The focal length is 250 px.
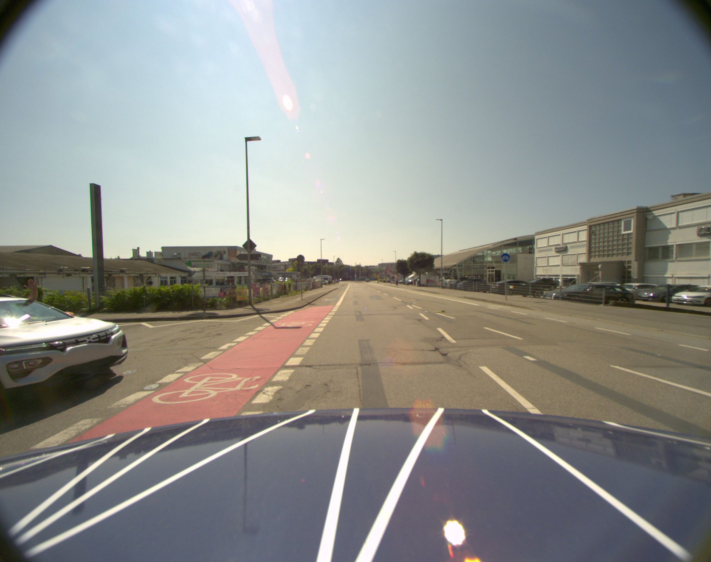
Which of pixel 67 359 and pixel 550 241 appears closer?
pixel 67 359

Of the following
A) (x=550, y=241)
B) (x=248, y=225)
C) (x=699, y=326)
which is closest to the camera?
(x=699, y=326)

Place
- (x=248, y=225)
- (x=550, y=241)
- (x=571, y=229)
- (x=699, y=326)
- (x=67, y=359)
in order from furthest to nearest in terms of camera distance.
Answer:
(x=550, y=241) > (x=571, y=229) > (x=248, y=225) > (x=699, y=326) > (x=67, y=359)

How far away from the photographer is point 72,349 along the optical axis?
11.4ft

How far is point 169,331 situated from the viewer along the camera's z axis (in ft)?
28.0

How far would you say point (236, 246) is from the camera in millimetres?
65809

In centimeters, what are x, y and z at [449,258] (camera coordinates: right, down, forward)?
(2125, -579, 5699)

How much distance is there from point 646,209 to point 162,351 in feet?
133

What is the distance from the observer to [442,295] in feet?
76.3

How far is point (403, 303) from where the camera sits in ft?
50.8

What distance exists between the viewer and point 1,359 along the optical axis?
9.56 ft

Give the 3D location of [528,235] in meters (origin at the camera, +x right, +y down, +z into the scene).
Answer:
(33.05, -9.26, 47.99)

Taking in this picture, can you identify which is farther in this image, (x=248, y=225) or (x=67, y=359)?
(x=248, y=225)

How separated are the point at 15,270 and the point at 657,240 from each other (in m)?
59.3

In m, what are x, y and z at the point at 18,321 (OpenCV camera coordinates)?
(-5.47, 0.61, 4.04)

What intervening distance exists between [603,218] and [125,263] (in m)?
68.4

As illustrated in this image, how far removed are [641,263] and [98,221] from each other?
145ft

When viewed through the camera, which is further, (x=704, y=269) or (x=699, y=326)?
(x=704, y=269)

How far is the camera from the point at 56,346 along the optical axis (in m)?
3.33

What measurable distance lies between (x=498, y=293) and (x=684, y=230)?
691 inches

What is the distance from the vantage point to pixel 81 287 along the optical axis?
77.4 feet

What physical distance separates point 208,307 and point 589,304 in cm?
1934

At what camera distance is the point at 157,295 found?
11901 millimetres
